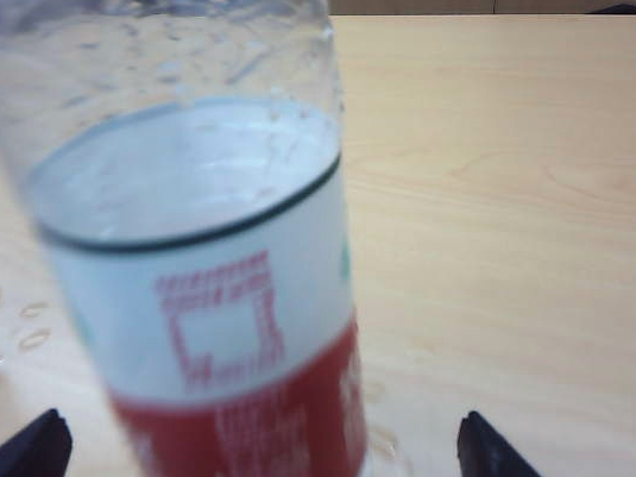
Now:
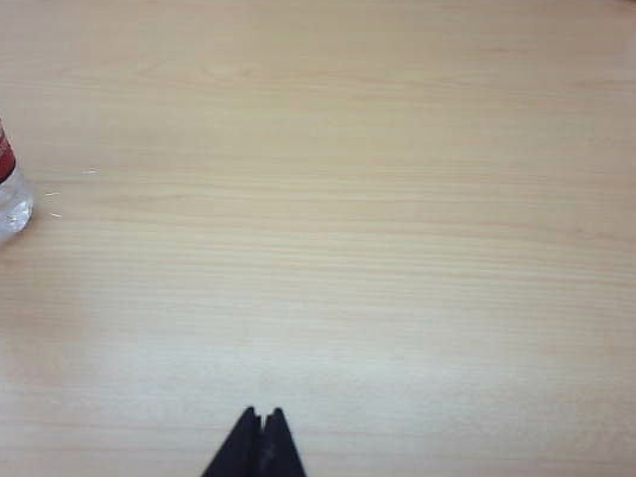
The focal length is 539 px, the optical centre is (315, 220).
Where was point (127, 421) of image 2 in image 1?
out of view
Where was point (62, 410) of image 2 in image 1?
out of view
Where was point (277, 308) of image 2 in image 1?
out of view
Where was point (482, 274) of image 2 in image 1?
out of view
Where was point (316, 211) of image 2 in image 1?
out of view
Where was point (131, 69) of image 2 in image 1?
[430, 170]
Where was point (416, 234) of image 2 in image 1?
out of view
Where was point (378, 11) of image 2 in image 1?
out of view
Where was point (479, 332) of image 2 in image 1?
out of view
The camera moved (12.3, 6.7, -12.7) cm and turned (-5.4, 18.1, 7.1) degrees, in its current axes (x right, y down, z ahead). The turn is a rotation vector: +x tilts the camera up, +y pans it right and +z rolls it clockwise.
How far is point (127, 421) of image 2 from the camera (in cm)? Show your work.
In image 1: out of view, so can't triangulate
Estimated depth ~ 22.0 cm
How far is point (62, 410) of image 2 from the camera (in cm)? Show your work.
In image 1: out of view, so can't triangulate
Estimated depth ~ 22.4 cm
